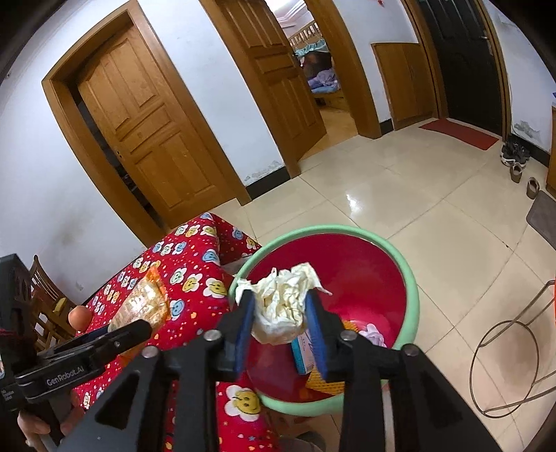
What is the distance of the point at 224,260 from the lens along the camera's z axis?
51.1 cm

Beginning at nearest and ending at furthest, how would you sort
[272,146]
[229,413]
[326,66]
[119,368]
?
[229,413]
[119,368]
[272,146]
[326,66]

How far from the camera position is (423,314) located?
1.921 feet

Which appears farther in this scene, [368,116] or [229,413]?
[368,116]

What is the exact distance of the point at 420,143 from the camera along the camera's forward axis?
132.3cm

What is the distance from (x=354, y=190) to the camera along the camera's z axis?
1232mm

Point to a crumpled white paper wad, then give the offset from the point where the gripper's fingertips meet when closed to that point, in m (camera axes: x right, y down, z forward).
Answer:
(285,289), offset (0.003, -0.008, -0.003)

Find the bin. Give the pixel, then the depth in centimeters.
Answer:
(409, 277), 17.9 centimeters

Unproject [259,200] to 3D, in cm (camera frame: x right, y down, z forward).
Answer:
(-14.8, -31.8, 160.6)

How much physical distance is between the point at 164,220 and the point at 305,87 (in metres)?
1.960

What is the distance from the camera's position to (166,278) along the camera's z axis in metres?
0.339

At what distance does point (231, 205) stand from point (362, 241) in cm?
159.4

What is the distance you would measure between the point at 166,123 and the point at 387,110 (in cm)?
190.4

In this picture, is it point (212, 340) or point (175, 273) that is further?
point (175, 273)

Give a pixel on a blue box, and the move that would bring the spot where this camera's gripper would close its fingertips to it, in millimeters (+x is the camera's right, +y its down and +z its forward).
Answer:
[302,350], offset (45, 168, 233)

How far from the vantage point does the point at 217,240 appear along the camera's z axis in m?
0.398

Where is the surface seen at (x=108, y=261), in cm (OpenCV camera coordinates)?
(-157.1, 18.1, 151.2)

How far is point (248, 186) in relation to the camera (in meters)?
1.575

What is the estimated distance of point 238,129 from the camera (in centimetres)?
131.2

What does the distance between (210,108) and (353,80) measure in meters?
1.228
